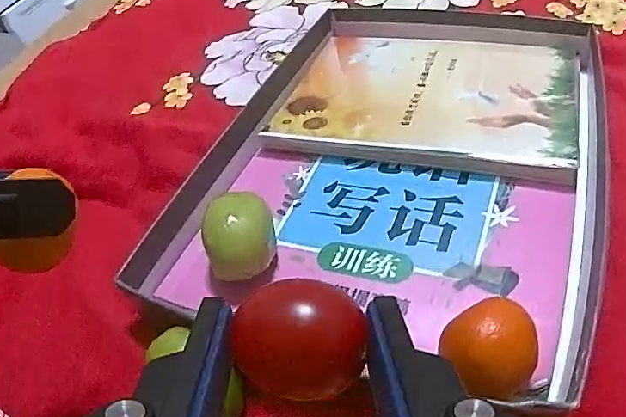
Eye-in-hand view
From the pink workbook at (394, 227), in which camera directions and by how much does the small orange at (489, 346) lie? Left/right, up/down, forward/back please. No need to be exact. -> right 2cm, then down 4cm, then back 10cm
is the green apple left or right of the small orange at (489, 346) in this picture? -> left
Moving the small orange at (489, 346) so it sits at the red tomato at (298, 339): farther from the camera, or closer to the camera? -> closer
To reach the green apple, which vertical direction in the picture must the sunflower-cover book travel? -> down
